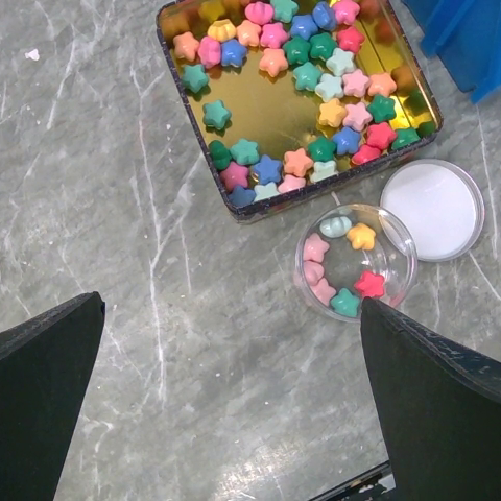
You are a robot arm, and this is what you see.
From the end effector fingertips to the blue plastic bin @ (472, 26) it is 12 in.
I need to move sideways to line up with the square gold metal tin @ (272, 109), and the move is 1 in right.
